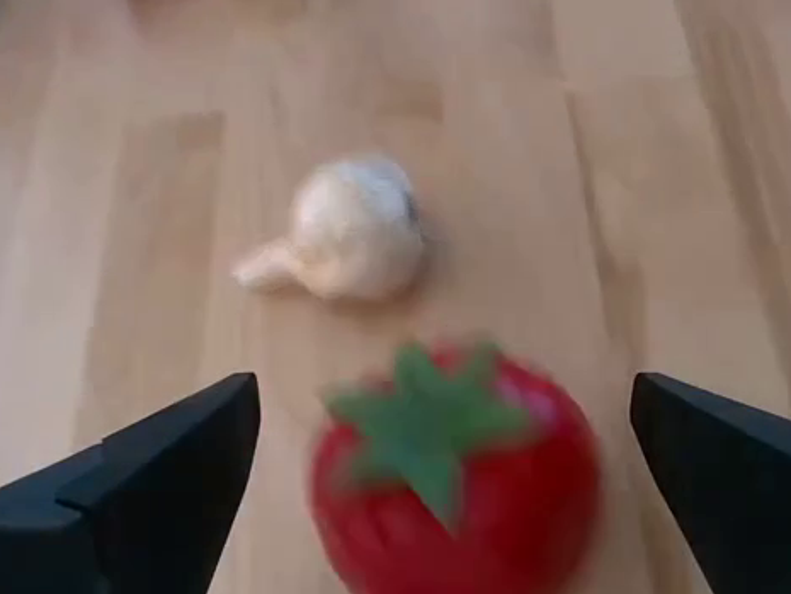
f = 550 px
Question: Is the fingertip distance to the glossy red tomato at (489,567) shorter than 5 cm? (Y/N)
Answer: Y

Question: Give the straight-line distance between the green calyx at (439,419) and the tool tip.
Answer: From the end effector fingertips to the green calyx at (439,419) it is 0.5 in.

